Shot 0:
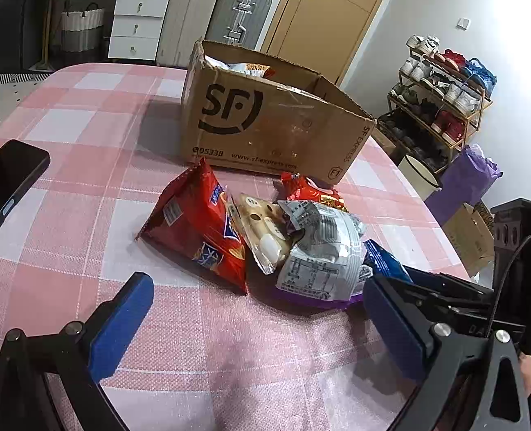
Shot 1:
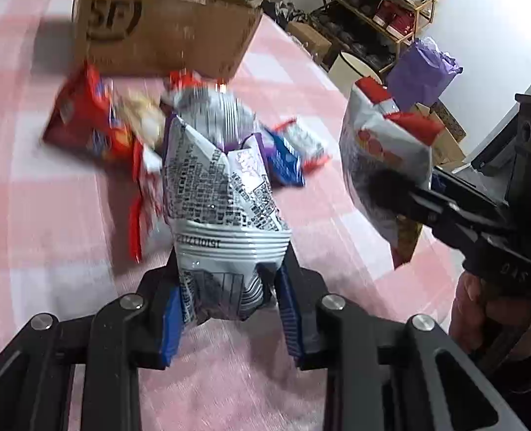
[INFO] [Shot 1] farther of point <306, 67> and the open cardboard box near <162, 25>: point <306, 67>
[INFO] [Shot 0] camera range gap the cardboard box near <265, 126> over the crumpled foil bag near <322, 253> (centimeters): 9.1
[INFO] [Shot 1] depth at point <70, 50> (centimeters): 34.0
